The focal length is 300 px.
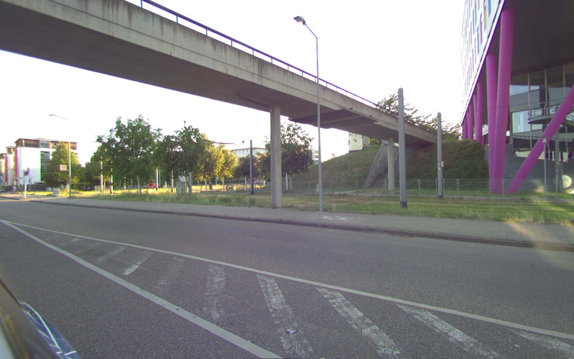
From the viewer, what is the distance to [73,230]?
9857mm

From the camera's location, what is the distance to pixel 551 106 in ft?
81.1

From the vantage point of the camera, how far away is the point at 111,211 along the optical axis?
1782 centimetres

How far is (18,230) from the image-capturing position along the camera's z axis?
9769mm

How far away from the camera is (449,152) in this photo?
1372 inches

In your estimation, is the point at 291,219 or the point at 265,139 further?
the point at 265,139

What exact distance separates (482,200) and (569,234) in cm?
1343

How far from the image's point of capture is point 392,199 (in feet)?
76.8

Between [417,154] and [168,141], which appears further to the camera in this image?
[417,154]

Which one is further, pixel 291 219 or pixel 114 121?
pixel 114 121

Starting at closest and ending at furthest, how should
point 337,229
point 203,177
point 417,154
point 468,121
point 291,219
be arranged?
point 337,229
point 291,219
point 417,154
point 468,121
point 203,177

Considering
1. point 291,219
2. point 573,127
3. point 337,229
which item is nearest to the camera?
point 337,229

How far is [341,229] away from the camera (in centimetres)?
1012

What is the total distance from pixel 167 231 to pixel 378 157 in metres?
36.2

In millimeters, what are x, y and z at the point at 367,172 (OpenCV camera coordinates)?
(11317, -735, 39536)

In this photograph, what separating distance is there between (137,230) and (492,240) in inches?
410

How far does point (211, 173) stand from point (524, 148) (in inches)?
1774

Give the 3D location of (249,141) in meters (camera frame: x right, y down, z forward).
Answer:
(-3.58, -3.91, 32.08)

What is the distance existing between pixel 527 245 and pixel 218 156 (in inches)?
1975

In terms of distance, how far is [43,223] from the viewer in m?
11.9

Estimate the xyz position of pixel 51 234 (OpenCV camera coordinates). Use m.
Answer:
(-6.94, 1.63, 8.95)

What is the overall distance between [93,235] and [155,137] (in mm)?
24166

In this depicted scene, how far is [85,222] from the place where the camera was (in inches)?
467
